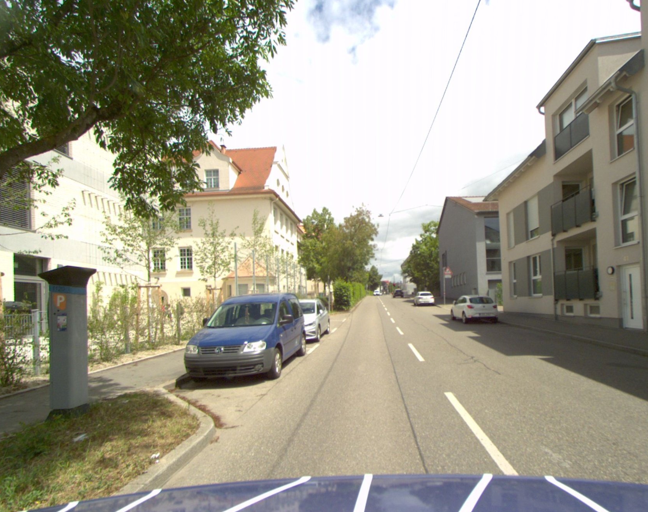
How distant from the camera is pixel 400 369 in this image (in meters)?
7.84

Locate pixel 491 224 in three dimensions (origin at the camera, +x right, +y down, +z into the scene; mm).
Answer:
(18490, -3501, 37217)

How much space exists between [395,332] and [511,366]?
26.9ft

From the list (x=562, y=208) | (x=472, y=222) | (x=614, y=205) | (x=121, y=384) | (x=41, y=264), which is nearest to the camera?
(x=121, y=384)

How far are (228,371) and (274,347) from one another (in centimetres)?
114

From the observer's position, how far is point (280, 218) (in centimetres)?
3980

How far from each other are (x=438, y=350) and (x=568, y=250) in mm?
9179

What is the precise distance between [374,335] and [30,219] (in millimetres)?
13876

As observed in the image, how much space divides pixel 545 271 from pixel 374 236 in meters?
19.9

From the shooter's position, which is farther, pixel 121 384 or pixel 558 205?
pixel 558 205

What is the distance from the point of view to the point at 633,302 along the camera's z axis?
32.8ft

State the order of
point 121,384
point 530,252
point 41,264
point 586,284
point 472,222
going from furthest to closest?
1. point 472,222
2. point 530,252
3. point 41,264
4. point 586,284
5. point 121,384

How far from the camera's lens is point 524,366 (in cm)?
725

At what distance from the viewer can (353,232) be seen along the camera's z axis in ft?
106

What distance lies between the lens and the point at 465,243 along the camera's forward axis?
122 feet

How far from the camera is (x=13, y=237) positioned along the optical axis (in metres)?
14.4

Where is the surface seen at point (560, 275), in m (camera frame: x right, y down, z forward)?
(10.32, 0.79, 14.15)

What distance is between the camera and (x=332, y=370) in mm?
8125

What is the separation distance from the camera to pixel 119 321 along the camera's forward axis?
9.42m

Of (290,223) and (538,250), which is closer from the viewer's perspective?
(538,250)

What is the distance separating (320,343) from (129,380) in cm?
625

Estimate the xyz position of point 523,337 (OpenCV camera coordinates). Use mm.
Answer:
(7292, 2933, 11742)

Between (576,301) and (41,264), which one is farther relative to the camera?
(41,264)
